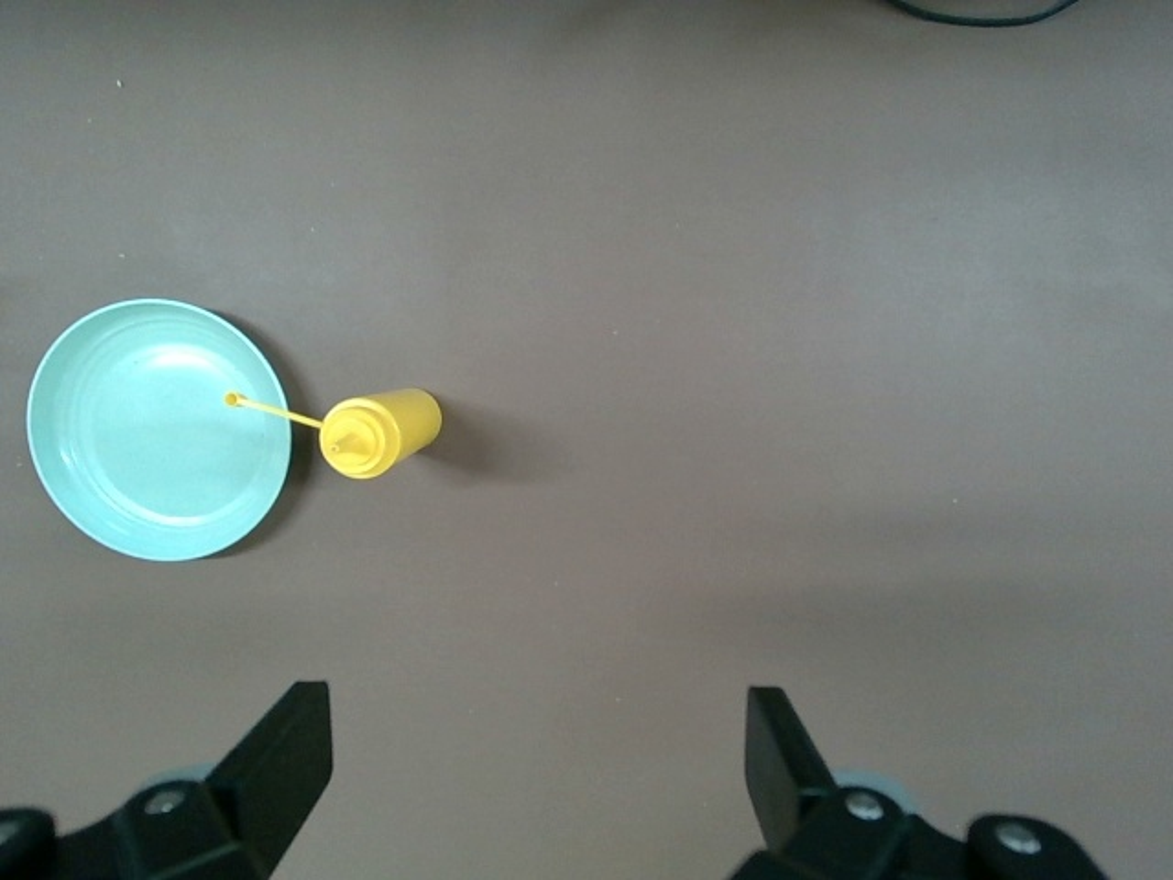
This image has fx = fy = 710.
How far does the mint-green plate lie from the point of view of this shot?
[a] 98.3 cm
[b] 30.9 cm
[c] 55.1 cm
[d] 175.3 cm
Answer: c
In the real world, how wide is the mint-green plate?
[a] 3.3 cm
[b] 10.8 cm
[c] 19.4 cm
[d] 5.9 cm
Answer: c
